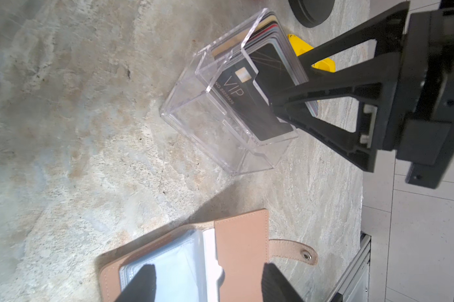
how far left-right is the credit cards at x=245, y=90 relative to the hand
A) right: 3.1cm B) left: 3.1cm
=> A) right: 3.1cm
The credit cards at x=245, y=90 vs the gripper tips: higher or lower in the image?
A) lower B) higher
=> B) higher
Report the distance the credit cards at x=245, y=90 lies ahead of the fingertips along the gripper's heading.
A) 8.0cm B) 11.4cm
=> B) 11.4cm
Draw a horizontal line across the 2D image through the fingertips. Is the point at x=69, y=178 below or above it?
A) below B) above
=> B) above
